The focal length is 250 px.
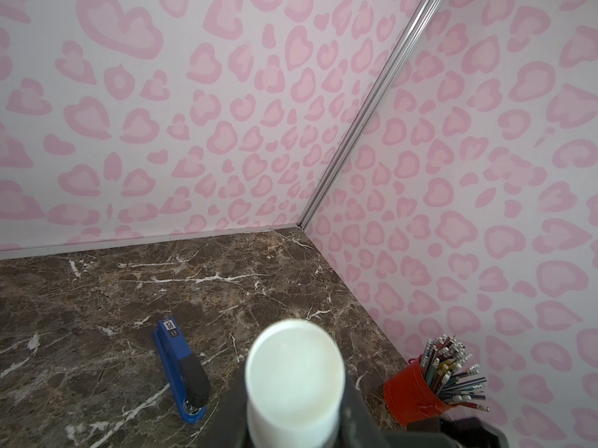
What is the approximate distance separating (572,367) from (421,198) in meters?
0.428

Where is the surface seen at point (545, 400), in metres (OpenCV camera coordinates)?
(0.516, 0.345, 0.542)

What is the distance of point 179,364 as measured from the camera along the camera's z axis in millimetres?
365

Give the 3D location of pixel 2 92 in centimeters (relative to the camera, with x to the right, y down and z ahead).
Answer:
(-38.5, -16.1, 31.3)

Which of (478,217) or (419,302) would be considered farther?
(419,302)

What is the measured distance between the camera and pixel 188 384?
34.7 cm

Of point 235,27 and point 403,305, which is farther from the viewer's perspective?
point 403,305

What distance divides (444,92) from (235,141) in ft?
1.723

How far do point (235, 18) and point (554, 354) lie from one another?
2.828ft

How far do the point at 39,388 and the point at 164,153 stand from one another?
1.245 ft

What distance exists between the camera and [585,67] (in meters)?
0.482

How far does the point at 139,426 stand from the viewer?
0.334 meters

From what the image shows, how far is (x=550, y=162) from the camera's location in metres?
0.520

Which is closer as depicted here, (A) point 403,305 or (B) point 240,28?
(B) point 240,28

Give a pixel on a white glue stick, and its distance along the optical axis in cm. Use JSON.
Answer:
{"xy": [294, 381], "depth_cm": 6.1}

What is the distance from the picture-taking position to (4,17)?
0.918ft

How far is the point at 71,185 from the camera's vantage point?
42.4cm

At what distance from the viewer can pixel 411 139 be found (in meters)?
0.691
